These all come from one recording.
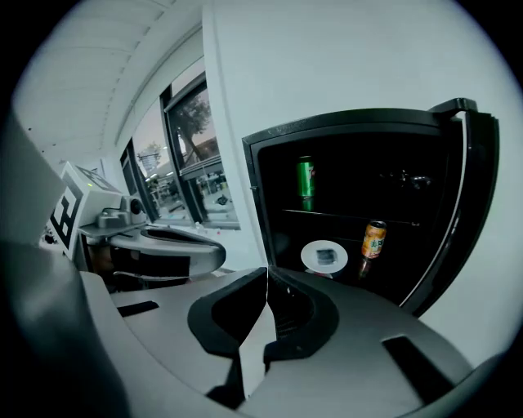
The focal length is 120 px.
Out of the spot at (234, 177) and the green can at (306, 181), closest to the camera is the green can at (306, 181).
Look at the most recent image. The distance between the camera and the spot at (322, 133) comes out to 15.3 cm.
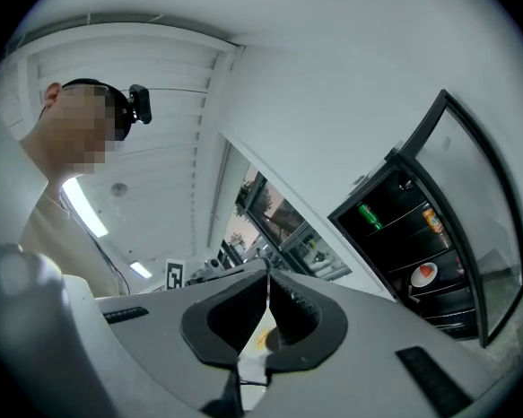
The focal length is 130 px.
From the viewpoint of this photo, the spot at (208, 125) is 150.6 cm away.
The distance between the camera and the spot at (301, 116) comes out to 78.0 cm.
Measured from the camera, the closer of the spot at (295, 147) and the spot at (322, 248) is the spot at (295, 147).
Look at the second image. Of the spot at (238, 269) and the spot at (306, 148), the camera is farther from the spot at (306, 148).
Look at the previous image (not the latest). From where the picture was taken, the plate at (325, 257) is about 34.2 cm away.
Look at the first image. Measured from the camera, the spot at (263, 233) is 30.3 cm away.
